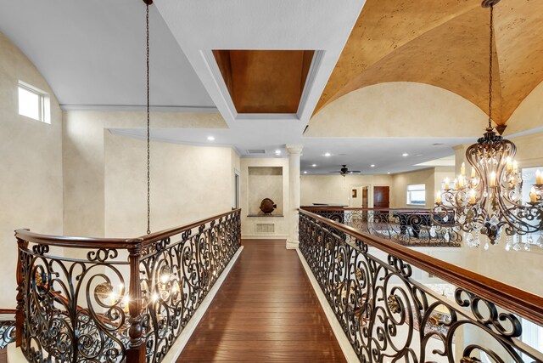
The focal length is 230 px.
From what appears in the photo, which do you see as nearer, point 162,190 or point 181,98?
point 181,98

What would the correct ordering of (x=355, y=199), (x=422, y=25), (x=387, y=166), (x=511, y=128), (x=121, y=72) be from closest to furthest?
(x=422, y=25) < (x=121, y=72) < (x=511, y=128) < (x=387, y=166) < (x=355, y=199)

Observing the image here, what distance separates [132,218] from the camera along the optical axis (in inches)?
196

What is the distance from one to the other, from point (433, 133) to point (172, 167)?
232 inches

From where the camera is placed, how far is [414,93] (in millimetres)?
4723

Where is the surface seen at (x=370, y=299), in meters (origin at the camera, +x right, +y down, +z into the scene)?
(0.80, 0.95, 1.85)

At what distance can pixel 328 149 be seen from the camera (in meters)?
6.18

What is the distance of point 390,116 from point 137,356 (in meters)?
5.29

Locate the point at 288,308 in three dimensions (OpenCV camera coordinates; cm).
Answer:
(21, 152, 274)

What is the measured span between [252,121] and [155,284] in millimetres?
2801

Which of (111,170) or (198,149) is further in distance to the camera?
(198,149)

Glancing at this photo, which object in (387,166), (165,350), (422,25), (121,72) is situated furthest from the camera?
(387,166)

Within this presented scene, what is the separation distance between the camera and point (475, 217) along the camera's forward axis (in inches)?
116

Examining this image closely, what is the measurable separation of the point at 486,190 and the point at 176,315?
375cm

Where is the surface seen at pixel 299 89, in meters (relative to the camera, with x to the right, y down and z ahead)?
(0.40, -1.32, 3.29)

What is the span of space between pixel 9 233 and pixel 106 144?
1.94 meters

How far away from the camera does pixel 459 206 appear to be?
3.25 m

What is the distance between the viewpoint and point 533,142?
446 cm

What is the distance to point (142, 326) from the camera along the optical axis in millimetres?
1521

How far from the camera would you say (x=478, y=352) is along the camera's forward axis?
4.96 m

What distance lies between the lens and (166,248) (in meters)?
1.85

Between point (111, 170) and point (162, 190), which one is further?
point (162, 190)

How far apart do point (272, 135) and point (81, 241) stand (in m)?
3.71
